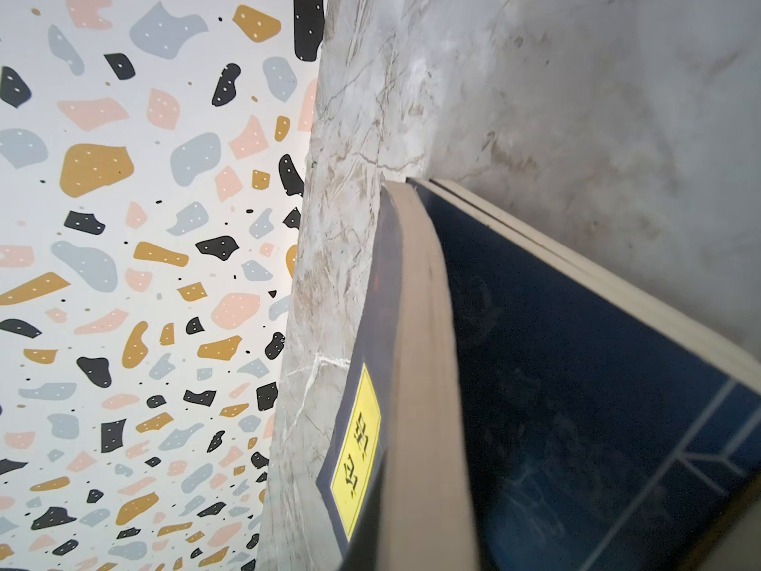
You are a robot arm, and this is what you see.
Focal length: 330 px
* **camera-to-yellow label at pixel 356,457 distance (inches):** 6.5
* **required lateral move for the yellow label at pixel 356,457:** left
